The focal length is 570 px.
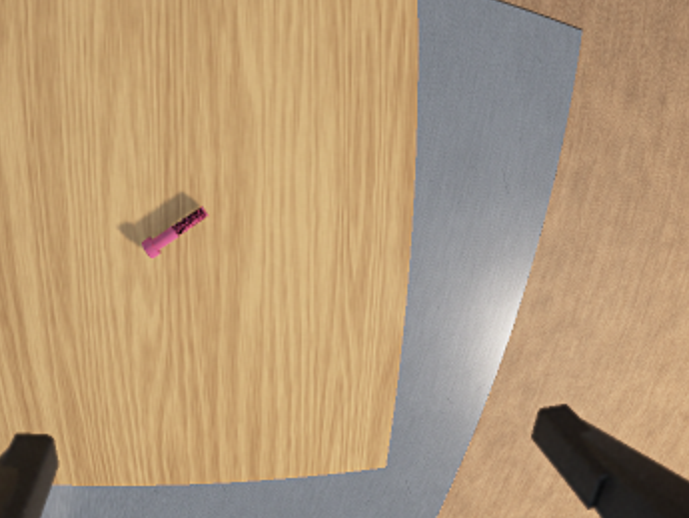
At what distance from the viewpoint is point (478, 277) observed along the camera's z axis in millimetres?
403

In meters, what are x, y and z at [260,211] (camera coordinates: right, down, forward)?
(-0.051, -0.029, 0.347)

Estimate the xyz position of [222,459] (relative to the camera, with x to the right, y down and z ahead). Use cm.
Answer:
(-8.5, 14.8, 40.0)

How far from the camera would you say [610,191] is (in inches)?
47.46

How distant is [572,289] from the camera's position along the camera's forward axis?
1260mm

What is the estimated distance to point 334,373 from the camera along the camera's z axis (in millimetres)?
398

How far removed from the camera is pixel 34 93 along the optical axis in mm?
288

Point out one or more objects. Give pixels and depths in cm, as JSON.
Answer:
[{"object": "bolt", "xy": [172, 233], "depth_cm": 32.7}]

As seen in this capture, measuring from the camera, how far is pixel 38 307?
0.33m

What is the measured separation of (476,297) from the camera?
40.8cm

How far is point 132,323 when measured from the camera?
0.35 metres
